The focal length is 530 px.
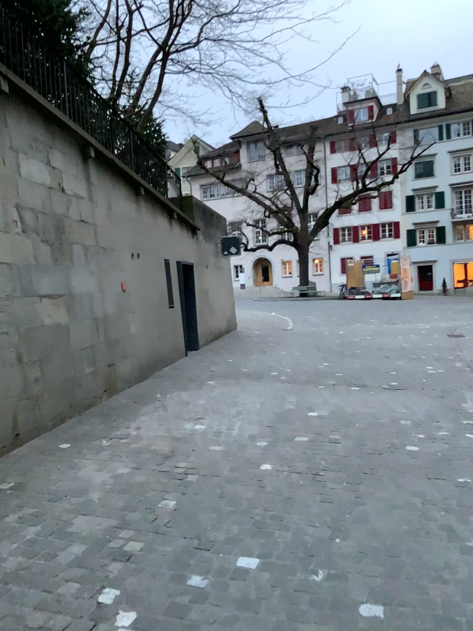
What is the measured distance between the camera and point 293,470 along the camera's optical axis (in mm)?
3744

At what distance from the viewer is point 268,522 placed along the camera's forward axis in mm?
2936

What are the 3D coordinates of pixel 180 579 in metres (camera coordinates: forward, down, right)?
(2.38, 1.22, -0.25)

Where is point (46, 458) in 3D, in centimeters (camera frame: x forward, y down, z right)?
(412, 117, -148)

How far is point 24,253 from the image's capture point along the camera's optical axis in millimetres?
4906

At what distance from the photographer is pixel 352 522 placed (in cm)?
292

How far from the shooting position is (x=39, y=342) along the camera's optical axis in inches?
196

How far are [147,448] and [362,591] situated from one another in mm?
2381

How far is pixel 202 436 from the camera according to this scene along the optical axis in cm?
462

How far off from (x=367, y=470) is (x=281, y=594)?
5.37ft

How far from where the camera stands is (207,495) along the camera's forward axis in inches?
131

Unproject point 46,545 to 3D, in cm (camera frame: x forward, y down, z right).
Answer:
(274, 123, -98)

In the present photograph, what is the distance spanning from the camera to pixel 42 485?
11.7 feet

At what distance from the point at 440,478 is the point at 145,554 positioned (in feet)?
6.76

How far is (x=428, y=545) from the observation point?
2.65 m

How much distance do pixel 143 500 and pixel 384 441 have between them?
2119 mm
